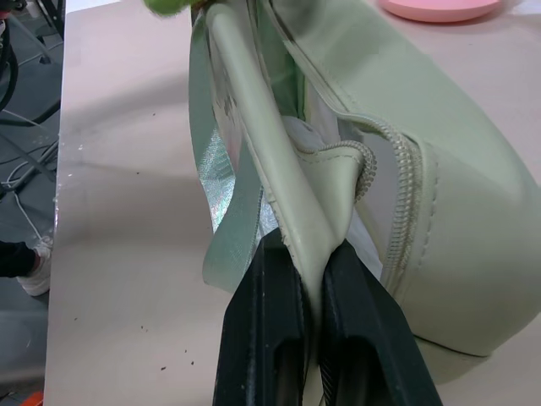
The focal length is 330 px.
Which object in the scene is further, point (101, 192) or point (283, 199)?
point (101, 192)

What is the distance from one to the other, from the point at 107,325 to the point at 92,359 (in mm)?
22

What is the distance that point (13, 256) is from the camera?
37.89 inches

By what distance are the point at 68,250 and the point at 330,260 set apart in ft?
0.866

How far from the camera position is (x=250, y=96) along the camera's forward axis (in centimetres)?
8.8

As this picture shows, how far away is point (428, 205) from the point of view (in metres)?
0.074

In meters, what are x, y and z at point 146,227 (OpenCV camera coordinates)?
(-0.099, 0.021, 0.274)

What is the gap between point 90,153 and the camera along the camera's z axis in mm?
344

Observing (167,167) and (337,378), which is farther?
(167,167)

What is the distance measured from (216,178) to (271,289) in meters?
0.135

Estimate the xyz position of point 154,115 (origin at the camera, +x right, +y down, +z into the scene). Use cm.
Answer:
(-12.7, -9.9, 37.6)

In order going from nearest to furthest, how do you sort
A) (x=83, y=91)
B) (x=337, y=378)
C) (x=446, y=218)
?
(x=337, y=378)
(x=446, y=218)
(x=83, y=91)

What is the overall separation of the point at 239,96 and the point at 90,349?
0.206 metres

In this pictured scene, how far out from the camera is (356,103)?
4.16 inches

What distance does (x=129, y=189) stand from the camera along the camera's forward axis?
305 millimetres

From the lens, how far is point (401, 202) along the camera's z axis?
7.6cm

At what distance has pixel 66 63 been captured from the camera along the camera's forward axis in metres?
0.480
